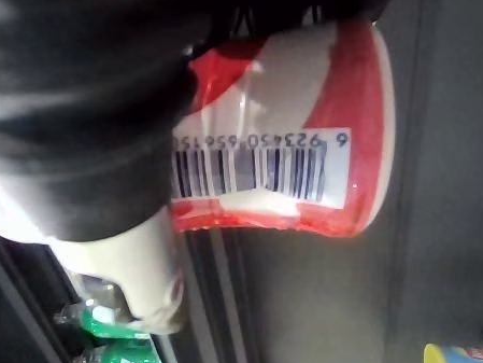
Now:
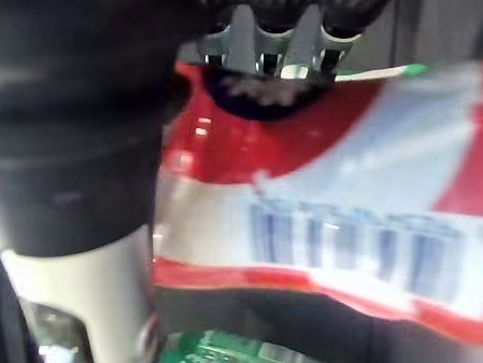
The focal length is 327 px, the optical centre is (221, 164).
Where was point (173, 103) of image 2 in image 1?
on the gripper
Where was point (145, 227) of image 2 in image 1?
on the gripper
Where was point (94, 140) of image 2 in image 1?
on the gripper
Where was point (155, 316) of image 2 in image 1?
on the gripper
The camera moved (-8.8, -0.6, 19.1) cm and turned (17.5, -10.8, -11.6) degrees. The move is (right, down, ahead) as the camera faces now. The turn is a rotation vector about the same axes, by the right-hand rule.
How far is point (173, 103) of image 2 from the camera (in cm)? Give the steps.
Match in image 1: it moves with the camera, so can't triangulate
Depth ~ 6.5 cm
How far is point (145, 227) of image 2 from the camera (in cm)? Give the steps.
Match in image 1: it moves with the camera, so can't triangulate
Depth ~ 7.5 cm
